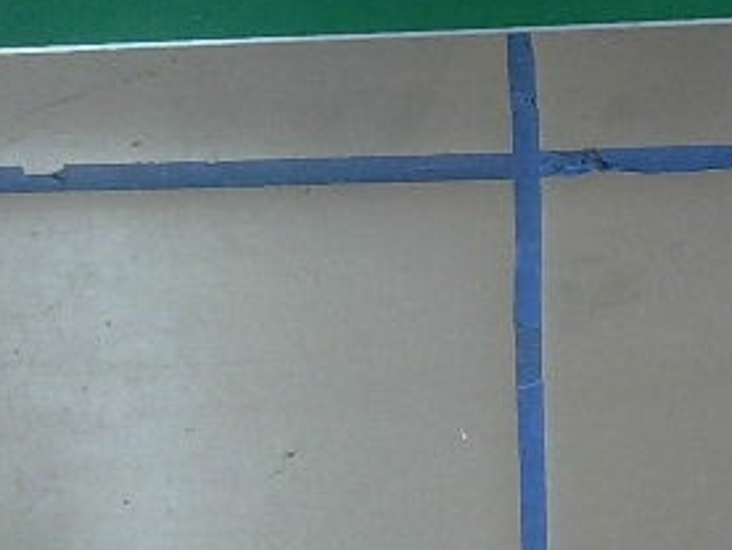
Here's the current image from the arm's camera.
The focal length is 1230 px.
Distance of the spot at x=519, y=128 from camera < 31 cm? Answer: no
Distance of the spot at x=54, y=434 from camera < 63 cm? Answer: yes
Distance of the spot at x=241, y=308 from camera < 30 cm? Answer: no
Distance of the spot at x=646, y=329 from camera < 100 cm? Answer: yes
Distance of the spot at x=469, y=165 from camera < 19 cm? Answer: no
Distance of the spot at x=654, y=40 from camera < 71 cm? Answer: yes
What distance separates the spot at x=305, y=244 from the camera? Answer: 47.1 cm, roughly.
